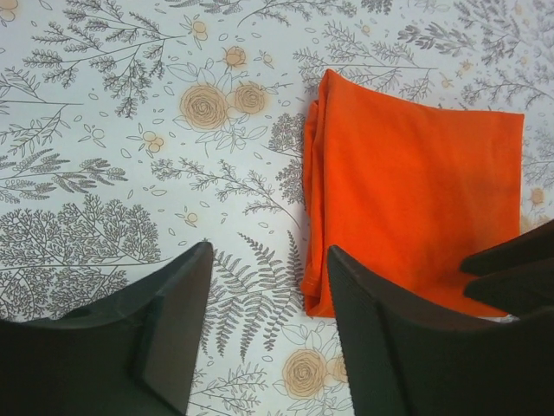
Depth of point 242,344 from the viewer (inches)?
Roughly 10.6 inches from the viewpoint.

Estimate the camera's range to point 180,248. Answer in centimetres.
About 26.3 centimetres from the camera.

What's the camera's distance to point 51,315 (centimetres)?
I'd say 23.2 centimetres.

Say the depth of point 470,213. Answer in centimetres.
32.5 centimetres, roughly.

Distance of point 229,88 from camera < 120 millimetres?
no

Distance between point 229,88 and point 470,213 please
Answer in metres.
I get 0.254 metres.

